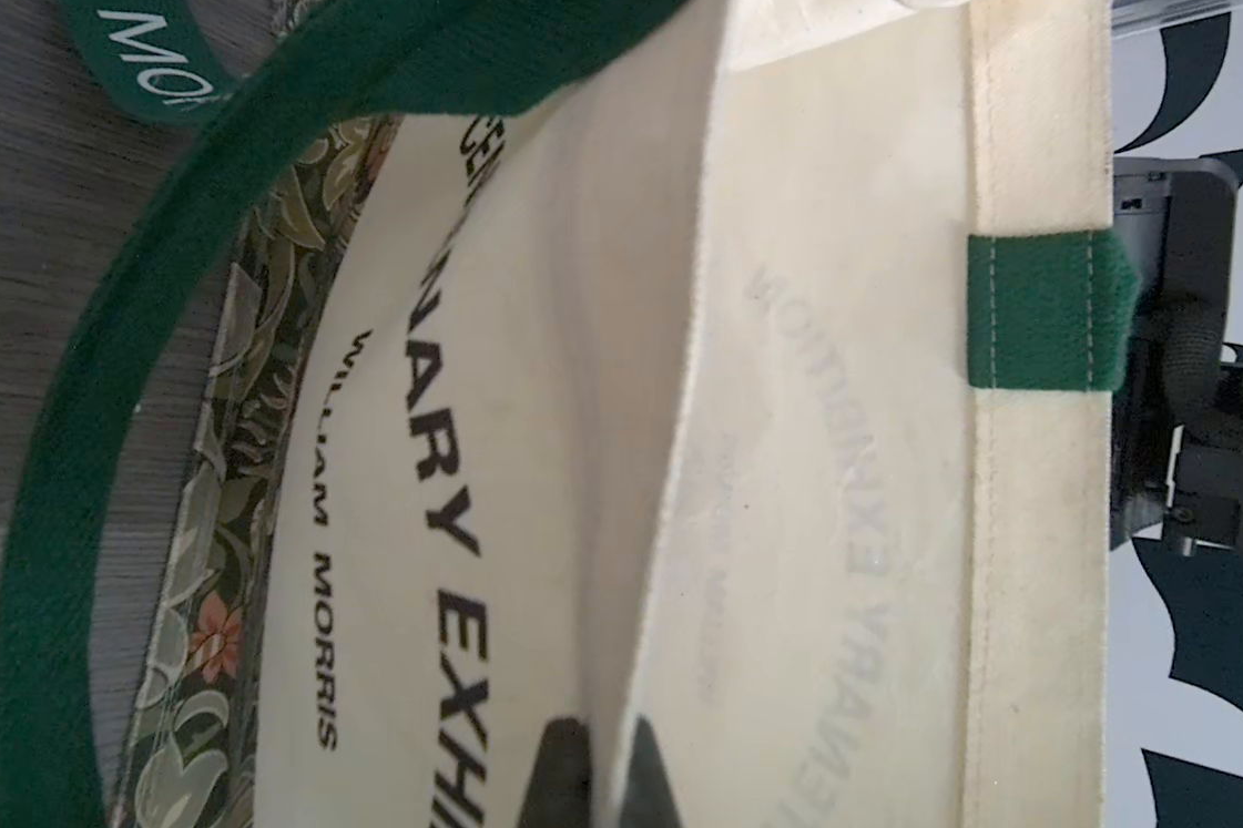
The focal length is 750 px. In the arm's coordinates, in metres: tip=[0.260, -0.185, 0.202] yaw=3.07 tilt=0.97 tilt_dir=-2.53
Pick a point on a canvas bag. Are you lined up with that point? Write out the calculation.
Canvas bag: pixel (826, 280)
Going straight down, the gripper lands at: (390, 697)
Gap right in the image ≈ 0.146 m
Gap up in the image ≈ 0.081 m
Image right, in the arm's axes = (cos(yaw), sin(yaw)) = (cos(3.07), sin(3.07)) = (-0.997, 0.072)
Image up, in the arm's axes = (-sin(yaw), cos(yaw)) = (-0.072, -0.997)
Move = gap right * image right + gap up * image up = 0.146 * (-0.997, 0.072) + 0.081 * (-0.072, -0.997) = (-0.151, -0.070) m
New position = tip + move = (0.260, -0.185) + (-0.151, -0.070) = (0.109, -0.255) m
Length of the move = sqrt((-0.151)^2 + (-0.070)^2) = 0.166 m
Lined up (within 0.02 m)? 0.166 >= 0.02, so no
